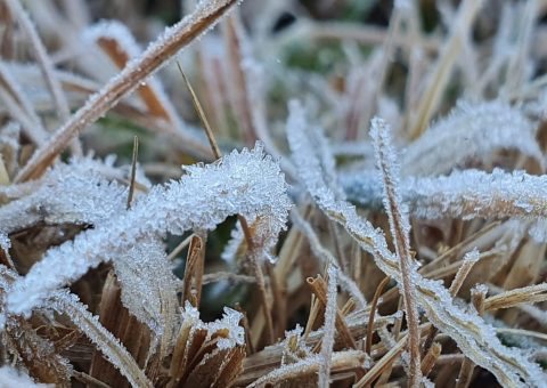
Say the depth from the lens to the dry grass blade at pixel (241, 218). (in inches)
6.2

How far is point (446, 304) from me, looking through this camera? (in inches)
5.8

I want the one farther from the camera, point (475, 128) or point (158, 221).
point (475, 128)

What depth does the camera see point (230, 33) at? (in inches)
8.4

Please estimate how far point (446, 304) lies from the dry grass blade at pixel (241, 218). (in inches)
1.2

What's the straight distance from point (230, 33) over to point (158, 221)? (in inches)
3.1

